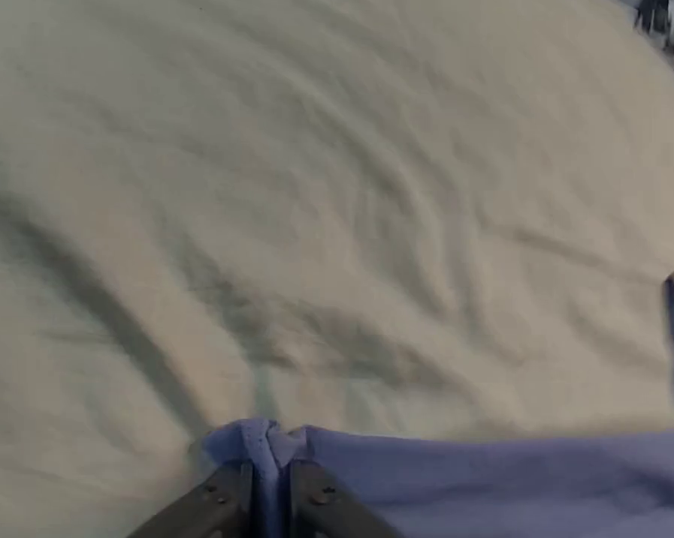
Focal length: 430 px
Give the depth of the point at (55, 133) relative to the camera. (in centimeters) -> Its depth is about 13 cm.
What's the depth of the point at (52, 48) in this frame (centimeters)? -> Maybe 15 cm.
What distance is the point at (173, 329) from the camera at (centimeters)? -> Depth: 11 cm.
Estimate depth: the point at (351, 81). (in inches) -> 7 in.
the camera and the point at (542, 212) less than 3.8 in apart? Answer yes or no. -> no
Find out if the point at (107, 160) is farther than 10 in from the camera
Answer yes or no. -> no
